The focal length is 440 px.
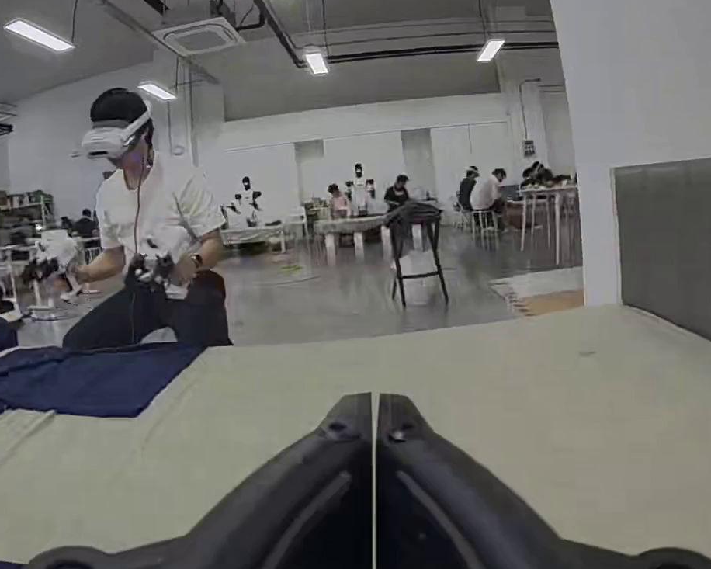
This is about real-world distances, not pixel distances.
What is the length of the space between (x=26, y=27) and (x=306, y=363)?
5.838m

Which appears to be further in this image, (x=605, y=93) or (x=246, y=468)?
(x=605, y=93)

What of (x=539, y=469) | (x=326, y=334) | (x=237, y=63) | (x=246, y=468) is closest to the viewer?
(x=539, y=469)

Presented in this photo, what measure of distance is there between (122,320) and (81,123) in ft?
29.330

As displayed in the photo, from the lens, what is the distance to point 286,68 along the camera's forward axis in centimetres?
747.2

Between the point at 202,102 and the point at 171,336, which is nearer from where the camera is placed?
the point at 171,336

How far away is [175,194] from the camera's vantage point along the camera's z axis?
4.725 feet

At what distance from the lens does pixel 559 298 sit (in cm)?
285.6

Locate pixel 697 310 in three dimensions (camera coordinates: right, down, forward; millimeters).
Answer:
(733, 85, 770)

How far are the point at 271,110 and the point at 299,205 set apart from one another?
185.0 cm

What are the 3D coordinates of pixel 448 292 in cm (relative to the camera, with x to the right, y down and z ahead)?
(79.1, 7.6, 373.7)

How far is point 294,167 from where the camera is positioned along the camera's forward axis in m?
7.669

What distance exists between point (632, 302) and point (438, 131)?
7.123 meters

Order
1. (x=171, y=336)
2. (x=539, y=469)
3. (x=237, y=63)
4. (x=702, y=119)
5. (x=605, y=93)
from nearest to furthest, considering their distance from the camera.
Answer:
(x=539, y=469)
(x=702, y=119)
(x=605, y=93)
(x=171, y=336)
(x=237, y=63)

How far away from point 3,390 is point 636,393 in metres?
1.318

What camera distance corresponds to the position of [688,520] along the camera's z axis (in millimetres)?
342

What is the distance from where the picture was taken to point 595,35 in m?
1.134

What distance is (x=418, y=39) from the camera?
299.93 inches

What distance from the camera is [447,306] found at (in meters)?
3.284

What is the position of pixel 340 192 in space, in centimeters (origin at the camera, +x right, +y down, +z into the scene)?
(-27.5, -163.1, 769.9)

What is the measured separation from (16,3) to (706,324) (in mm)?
9169

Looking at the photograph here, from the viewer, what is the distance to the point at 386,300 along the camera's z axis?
3.755 m

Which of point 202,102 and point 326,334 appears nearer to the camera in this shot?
point 326,334
